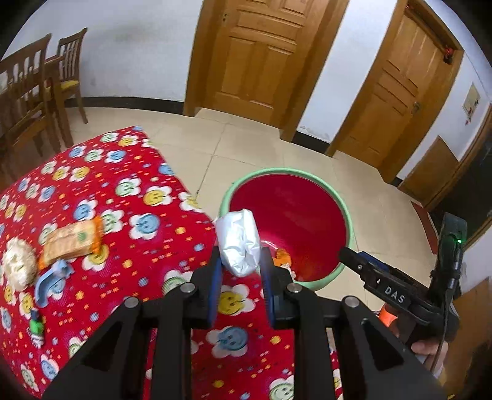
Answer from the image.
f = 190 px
[request] Not the length, the width: how wide is the crumpled white plastic bag?
[reply] 0.9 inches
[request] length the crumpled white plastic bag please
[reply] 1.4 inches
[request] What is the depth value of the crumpled white plastic bag?
[reply] 3.8 inches
[request] Looking at this photo, what's the depth of the red flower-print tablecloth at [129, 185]?
[reply] 9.2 inches
